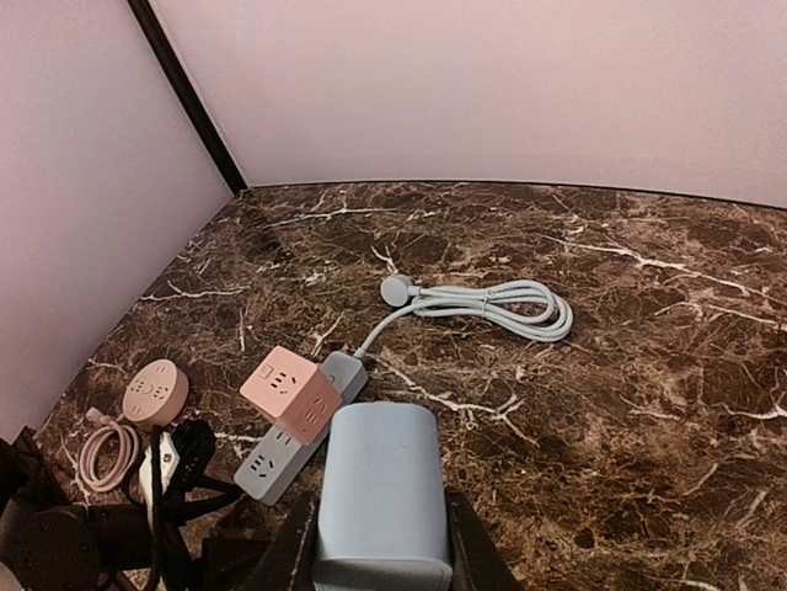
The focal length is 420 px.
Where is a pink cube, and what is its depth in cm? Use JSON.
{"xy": [293, 394], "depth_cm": 34.2}
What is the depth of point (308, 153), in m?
0.802
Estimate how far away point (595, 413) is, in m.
0.332
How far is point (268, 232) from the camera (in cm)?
74.0
